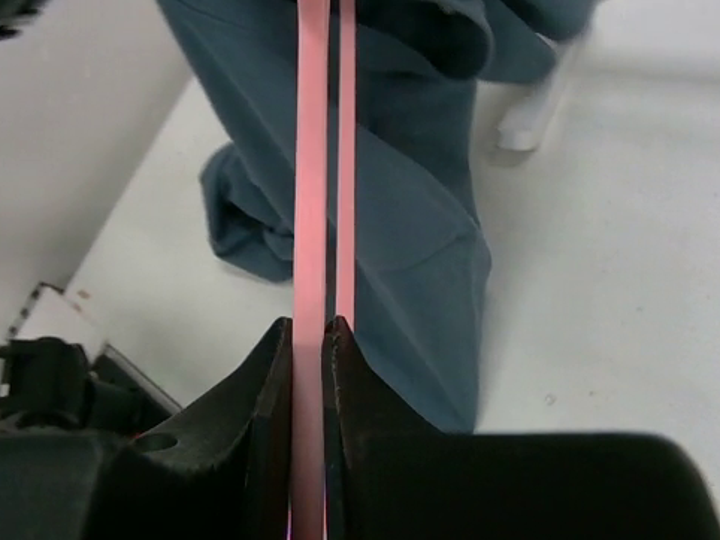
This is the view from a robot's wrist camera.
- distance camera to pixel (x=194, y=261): 64.9 centimetres
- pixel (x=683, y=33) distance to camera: 44.7 centimetres
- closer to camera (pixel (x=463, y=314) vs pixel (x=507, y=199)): Pixel (x=463, y=314)
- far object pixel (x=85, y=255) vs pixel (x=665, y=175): Pixel (x=85, y=255)
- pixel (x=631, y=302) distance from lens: 39.4 centimetres
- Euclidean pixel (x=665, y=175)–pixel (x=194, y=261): 46.3 centimetres
